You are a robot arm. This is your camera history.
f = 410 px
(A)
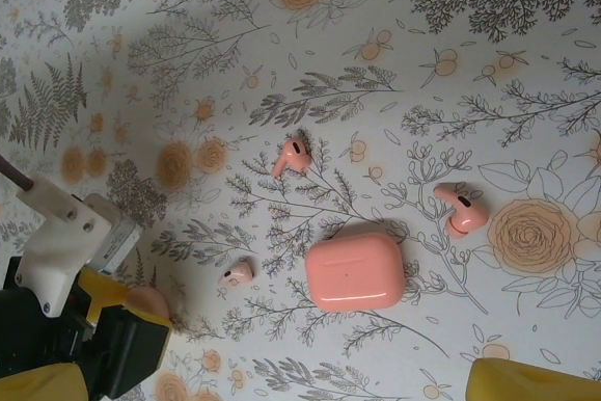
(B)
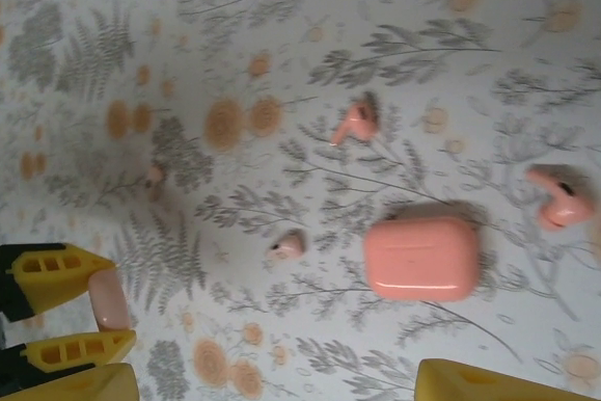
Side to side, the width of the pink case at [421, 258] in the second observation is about 6 cm.
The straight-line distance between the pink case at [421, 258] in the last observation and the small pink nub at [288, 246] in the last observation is 9 cm.
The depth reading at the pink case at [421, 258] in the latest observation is 21 cm.
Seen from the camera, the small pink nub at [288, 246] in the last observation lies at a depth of 27 cm.
